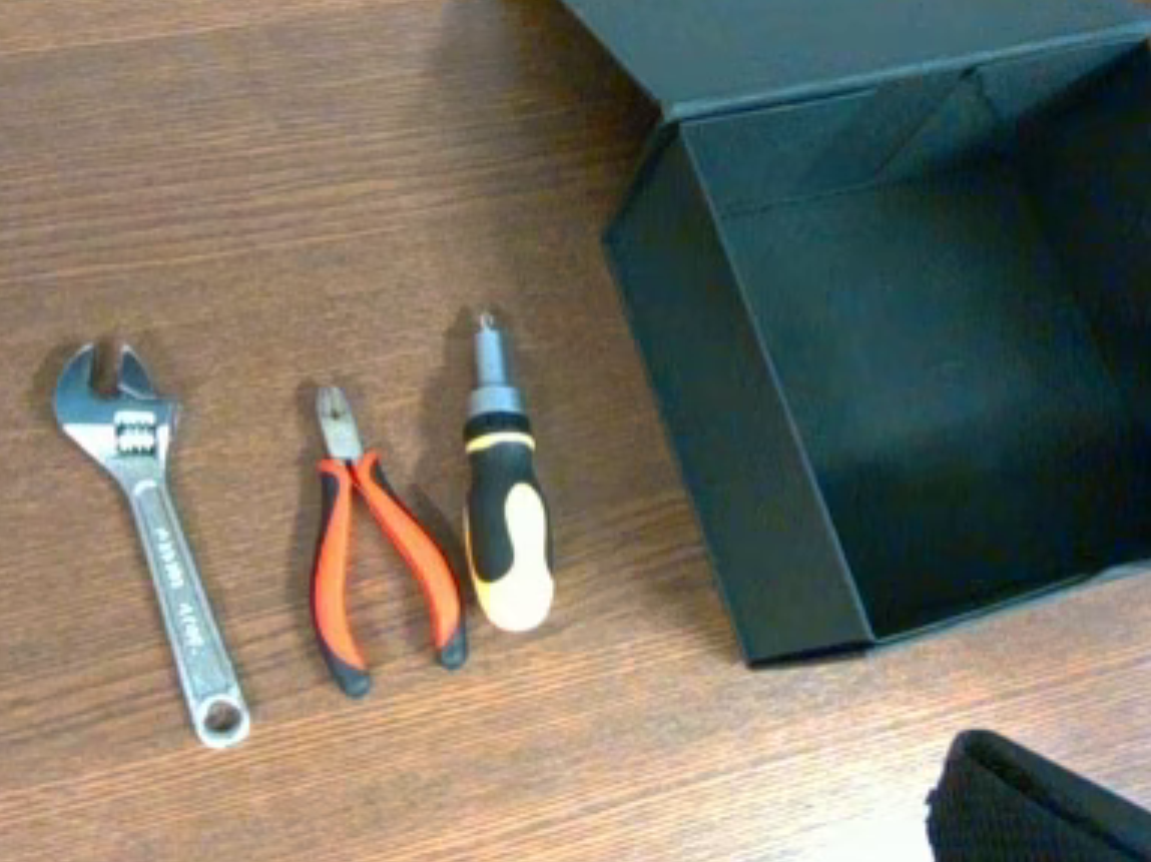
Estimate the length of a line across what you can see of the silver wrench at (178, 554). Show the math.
Real size ≈ 14.3 cm
Endpoints: (85, 345), (249, 713)
Size in pixels = √((249 − 85)² + (713 − 345)²) = 403 px
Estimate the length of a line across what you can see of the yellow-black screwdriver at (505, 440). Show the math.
Real size ≈ 11.5 cm
Endpoints: (503, 328), (511, 631)
Size in pixels = √((511 − 503)² + (631 − 328)²) = 303 px
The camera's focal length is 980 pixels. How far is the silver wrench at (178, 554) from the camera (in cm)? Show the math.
Depth = focal length × real size ÷ size in pixels = 980 × 14.3 ÷ 403 = 34.8 cm
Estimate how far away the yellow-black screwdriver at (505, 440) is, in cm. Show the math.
Depth = focal length × real size ÷ size in pixels = 980 × 11.5 ÷ 303 = 37.2 cm
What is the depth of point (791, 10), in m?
0.371
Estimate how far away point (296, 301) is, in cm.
37.8
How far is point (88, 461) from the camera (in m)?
0.351
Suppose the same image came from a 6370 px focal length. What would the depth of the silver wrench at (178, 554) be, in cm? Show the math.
Depth = focal length × real size ÷ size in pixels = 6370 × 14.3 ÷ 403 = 226.0 cm
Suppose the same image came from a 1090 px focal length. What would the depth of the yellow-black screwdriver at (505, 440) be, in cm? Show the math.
Depth = focal length × real size ÷ size in pixels = 1090 × 11.5 ÷ 303 = 41.4 cm
